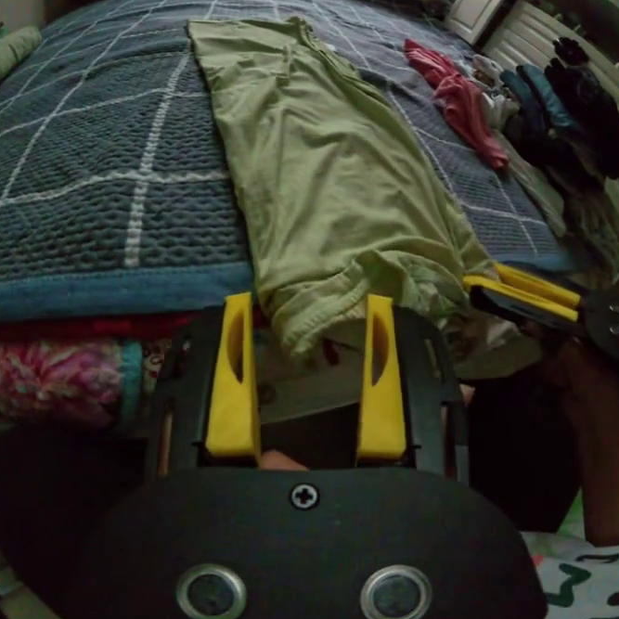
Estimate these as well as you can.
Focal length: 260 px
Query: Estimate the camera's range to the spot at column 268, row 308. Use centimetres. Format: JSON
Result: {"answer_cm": 19.0}
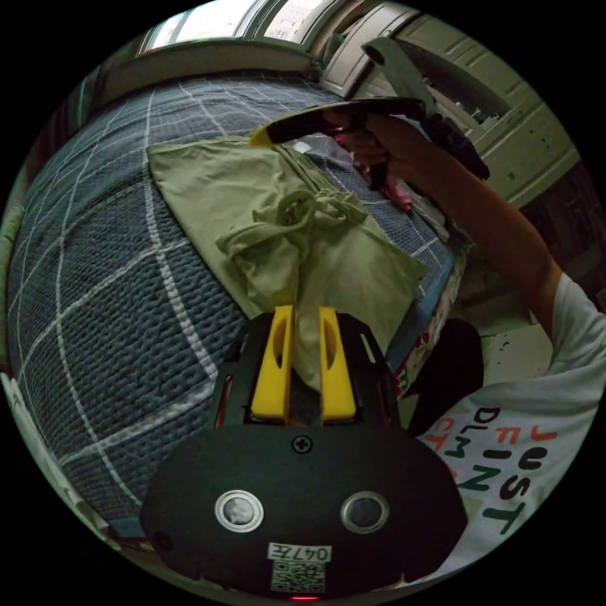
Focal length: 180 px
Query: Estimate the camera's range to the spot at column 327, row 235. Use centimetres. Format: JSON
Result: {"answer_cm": 25.7}
